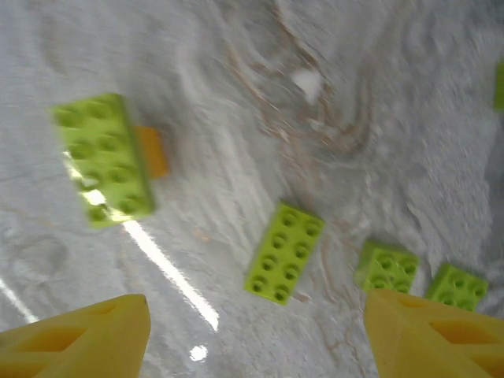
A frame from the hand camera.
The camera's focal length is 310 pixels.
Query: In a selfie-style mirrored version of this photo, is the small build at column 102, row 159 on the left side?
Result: No
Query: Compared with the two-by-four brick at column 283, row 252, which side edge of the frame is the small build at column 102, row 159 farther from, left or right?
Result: Right
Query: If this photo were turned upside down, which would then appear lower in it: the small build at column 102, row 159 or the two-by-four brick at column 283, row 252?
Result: The small build
